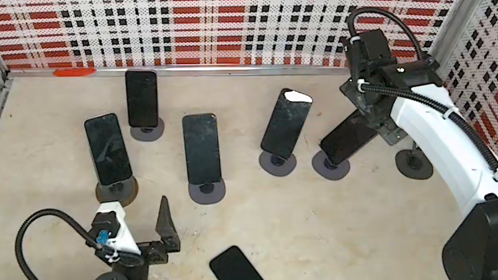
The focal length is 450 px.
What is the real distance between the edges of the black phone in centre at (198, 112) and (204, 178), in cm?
13.7
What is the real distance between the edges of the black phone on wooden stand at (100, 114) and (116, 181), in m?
0.142
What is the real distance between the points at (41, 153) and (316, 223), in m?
0.646
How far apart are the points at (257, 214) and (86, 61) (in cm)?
64.0
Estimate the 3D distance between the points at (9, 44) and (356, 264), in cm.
99.2
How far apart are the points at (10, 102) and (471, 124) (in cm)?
115.6
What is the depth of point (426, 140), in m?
0.567
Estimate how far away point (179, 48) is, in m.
1.250
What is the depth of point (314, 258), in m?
0.905
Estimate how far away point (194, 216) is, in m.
0.971
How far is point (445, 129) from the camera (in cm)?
54.9
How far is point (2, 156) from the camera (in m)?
1.065
